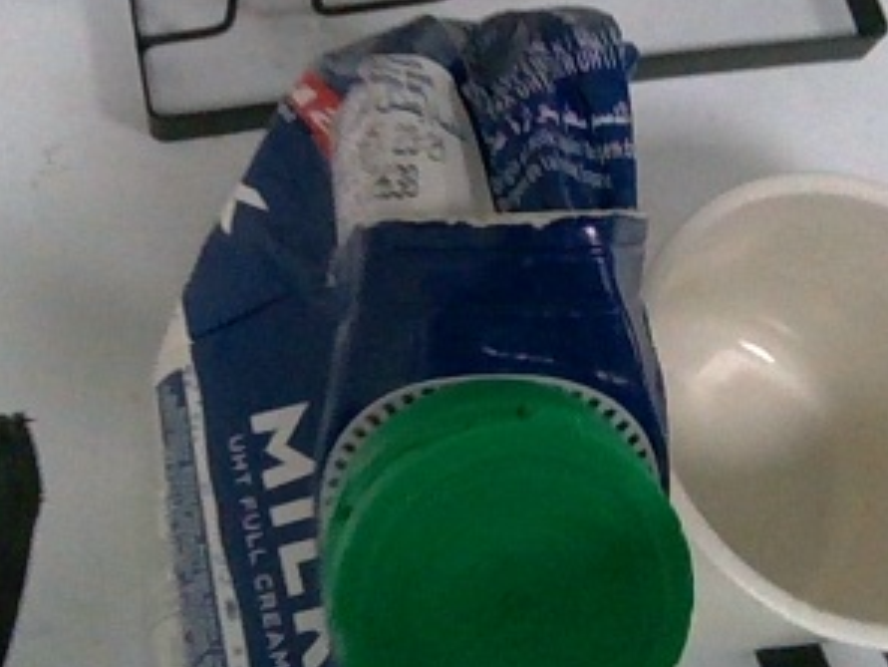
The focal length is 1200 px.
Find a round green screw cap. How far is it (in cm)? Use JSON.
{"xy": [503, 554], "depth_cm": 9.4}
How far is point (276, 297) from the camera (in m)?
0.18
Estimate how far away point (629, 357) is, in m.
0.10
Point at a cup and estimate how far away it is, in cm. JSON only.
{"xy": [841, 339], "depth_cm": 29.6}
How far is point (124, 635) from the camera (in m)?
0.28
